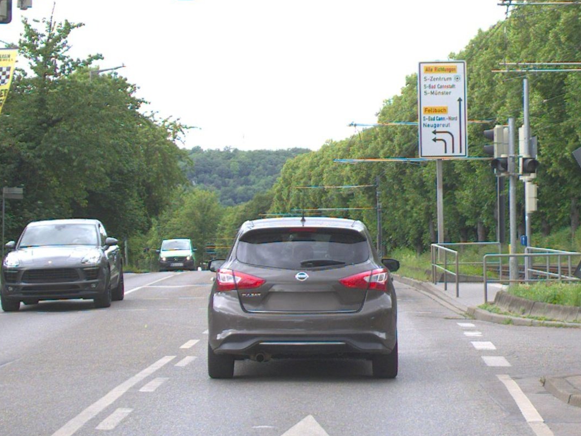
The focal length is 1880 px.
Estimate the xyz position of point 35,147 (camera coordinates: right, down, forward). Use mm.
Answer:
(-9494, -2632, 70293)

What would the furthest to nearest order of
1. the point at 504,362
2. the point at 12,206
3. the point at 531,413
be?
the point at 12,206
the point at 504,362
the point at 531,413

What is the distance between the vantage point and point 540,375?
17816 mm

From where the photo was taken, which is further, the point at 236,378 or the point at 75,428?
the point at 236,378

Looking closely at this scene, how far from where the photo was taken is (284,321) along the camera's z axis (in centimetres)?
1643

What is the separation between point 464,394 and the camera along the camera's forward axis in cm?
1591

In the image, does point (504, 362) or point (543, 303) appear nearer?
point (504, 362)

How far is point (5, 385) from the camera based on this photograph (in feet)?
56.3

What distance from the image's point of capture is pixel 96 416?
46.4 feet

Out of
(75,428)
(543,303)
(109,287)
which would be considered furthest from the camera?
(109,287)

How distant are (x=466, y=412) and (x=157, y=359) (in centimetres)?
620

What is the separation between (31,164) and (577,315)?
4550cm

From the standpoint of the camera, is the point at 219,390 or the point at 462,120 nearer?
the point at 219,390

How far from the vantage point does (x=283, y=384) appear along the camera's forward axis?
54.7 feet

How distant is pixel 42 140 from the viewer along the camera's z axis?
69749mm

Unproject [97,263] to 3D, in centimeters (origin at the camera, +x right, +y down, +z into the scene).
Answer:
(-348, 82, 3394)

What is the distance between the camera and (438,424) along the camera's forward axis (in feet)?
44.8

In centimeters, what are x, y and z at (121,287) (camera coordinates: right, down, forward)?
(-306, 126, 3416)

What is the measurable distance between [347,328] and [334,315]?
0.20 metres

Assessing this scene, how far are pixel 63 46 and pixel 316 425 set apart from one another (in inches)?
2361

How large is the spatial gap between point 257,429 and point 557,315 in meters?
15.6

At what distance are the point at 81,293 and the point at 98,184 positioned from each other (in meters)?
41.2

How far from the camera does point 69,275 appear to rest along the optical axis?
3361 cm
